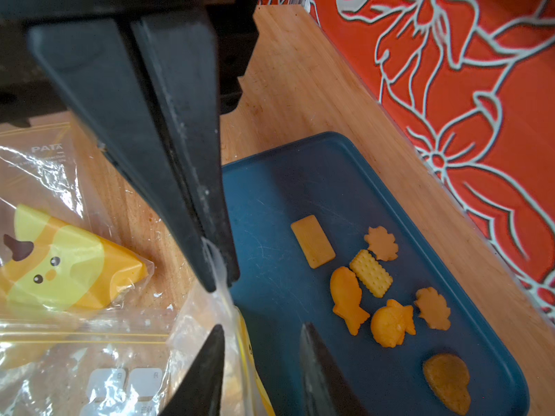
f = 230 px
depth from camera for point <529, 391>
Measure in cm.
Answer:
~27.8 centimeters
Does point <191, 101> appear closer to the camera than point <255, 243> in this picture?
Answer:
yes
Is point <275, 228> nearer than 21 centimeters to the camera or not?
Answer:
no
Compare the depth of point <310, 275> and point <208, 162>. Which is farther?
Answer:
point <310, 275>
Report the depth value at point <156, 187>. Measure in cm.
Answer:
~6.8 centimeters
